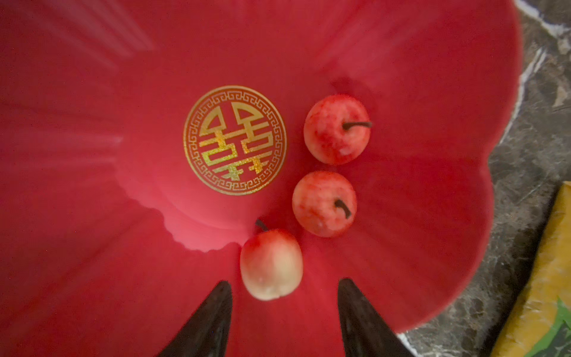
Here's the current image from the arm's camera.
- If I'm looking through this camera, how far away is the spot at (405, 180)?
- 0.111 m
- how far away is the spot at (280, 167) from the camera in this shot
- 0.126 m
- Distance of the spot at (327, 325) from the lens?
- 0.106 m
